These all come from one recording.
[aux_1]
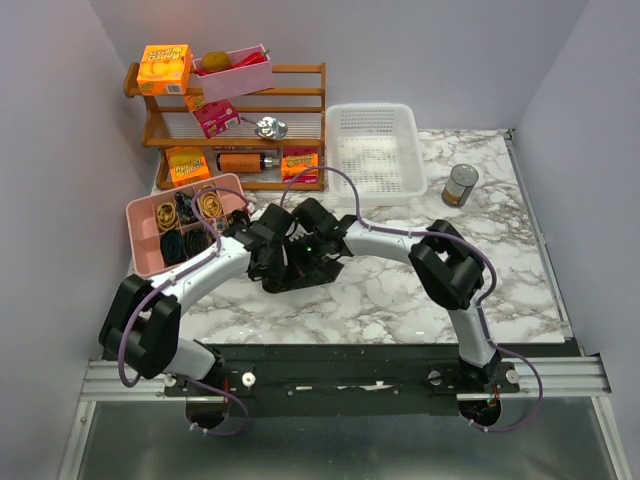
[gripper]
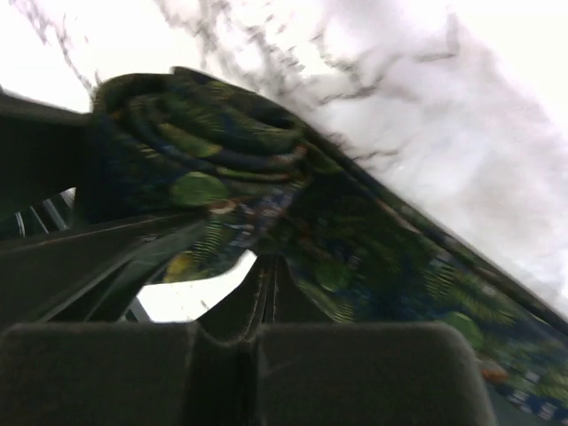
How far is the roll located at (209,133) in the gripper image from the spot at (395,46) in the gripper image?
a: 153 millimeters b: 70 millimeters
b: 70 millimeters
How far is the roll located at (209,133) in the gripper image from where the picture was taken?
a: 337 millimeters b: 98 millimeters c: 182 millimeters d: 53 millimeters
b: 98 millimeters
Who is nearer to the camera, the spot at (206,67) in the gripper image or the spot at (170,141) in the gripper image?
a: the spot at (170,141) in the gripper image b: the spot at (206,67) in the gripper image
a: the spot at (170,141) in the gripper image
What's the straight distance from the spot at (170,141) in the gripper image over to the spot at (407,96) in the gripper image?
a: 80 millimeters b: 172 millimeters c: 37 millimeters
a: 80 millimeters
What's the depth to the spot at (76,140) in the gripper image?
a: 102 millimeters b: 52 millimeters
a: 102 millimeters
